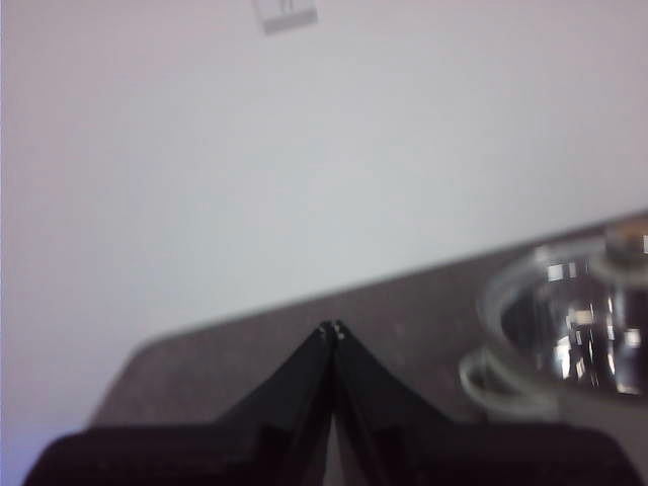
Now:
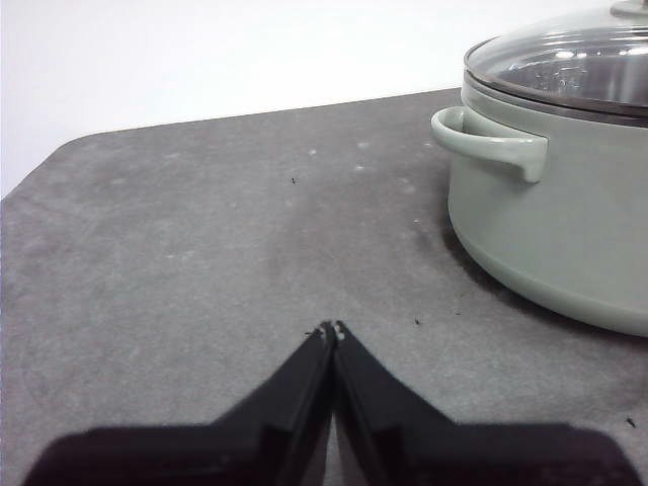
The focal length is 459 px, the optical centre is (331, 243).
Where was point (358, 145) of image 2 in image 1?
[395, 330]
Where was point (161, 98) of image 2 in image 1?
[219, 300]
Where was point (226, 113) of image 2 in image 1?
[274, 304]
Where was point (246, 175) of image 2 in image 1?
hidden
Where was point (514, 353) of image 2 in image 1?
out of view
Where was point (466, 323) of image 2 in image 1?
out of view
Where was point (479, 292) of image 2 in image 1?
out of view
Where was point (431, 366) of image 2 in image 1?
out of view
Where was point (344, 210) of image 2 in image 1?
hidden
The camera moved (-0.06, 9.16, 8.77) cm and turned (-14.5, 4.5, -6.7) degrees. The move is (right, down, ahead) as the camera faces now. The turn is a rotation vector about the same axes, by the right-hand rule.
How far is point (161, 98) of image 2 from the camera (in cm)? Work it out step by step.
Same point in image 1: (219, 300)
Lens distortion: small
With the camera's turn undone = (219, 300) rotated by (14.5, -4.5, 6.7) degrees = (180, 167)
Parallax in y = 167 - 98 = 69 px
Pixels from centre = 167 - 243 = -76 px
Depth = (focal length × move down - pixels from centre × move ahead) / parallax = (459 × 9.16 - (-76) × 8.77) / 69 = (4204.44 - (-666.52)) / 69 = 4870.96 / 69 = 70.6 cm
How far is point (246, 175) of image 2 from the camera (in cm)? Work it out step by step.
Same point in image 1: hidden, so can't triangulate
Estimated depth ≈ 54.7 cm
